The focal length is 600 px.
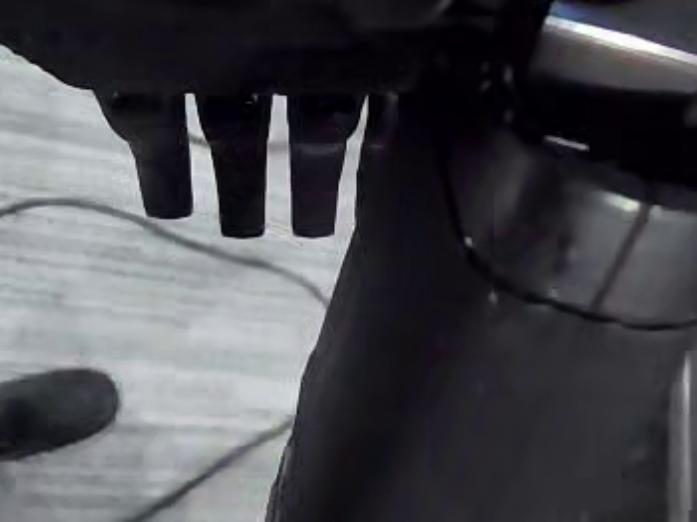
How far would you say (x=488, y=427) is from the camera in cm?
6.1

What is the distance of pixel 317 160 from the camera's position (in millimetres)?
144

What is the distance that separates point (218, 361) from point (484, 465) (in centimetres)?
60.8

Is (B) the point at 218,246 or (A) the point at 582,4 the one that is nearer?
(A) the point at 582,4

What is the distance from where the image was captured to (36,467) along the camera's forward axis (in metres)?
0.57

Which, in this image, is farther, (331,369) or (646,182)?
(331,369)

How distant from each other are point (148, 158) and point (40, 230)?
0.55 metres

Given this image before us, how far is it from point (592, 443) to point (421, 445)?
0.055 feet

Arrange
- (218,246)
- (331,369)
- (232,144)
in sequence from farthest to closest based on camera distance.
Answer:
1. (218,246)
2. (232,144)
3. (331,369)

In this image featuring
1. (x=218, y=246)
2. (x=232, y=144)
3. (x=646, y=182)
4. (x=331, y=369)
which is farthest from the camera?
(x=218, y=246)

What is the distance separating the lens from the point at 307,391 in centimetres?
7.6

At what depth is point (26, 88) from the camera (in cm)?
63.2

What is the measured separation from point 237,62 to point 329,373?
3.6 cm

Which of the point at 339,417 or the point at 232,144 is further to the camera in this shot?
the point at 232,144

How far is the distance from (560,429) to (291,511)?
36mm

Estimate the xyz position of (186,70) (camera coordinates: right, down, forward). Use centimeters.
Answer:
(-1.8, -2.1, 6.8)

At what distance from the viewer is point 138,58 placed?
2.61 inches

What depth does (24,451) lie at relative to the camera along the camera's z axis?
0.56 m

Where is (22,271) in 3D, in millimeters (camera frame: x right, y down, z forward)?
(-320, 12, 598)

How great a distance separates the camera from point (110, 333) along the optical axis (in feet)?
2.02

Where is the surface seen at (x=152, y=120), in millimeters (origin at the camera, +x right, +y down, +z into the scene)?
(-36, -26, 114)

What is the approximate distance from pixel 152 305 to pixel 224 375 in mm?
105

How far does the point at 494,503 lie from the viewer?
65 mm
